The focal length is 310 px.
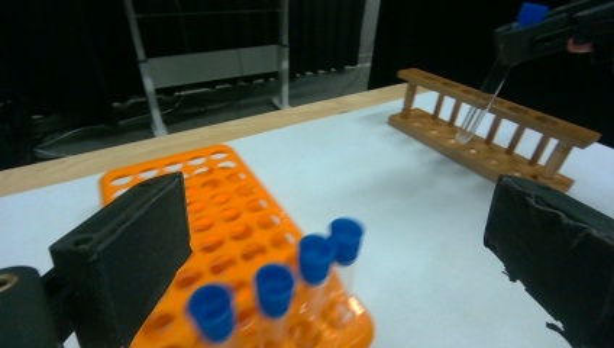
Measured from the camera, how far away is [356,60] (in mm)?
2765

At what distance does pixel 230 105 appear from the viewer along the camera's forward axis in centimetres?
201.8

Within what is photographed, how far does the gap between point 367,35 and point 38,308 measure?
299.1 cm

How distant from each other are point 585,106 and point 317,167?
89.9 cm

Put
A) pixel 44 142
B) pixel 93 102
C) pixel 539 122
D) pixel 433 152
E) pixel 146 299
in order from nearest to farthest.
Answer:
pixel 146 299 → pixel 539 122 → pixel 433 152 → pixel 93 102 → pixel 44 142

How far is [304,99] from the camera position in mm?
2167

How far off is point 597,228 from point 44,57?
1903mm

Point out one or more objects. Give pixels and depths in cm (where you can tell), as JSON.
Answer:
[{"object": "capped tubes", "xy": [312, 261], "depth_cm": 12.9}, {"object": "wooden rack", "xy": [498, 138]}]

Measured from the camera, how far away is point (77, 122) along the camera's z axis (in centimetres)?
166.9

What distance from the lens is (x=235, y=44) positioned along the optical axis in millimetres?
1952

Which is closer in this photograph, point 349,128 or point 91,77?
point 349,128

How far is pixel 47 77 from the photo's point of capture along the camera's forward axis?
4.823 feet

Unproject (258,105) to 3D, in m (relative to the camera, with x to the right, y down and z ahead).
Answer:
(-0.307, -0.448, 2.041)

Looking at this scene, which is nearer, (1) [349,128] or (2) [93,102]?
(1) [349,128]

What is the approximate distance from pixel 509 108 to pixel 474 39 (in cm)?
97.5

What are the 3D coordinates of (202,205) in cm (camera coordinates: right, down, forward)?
(-8.5, 2.5, 25.8)

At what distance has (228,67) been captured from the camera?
5.734 ft

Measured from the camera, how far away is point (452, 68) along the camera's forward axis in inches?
49.31
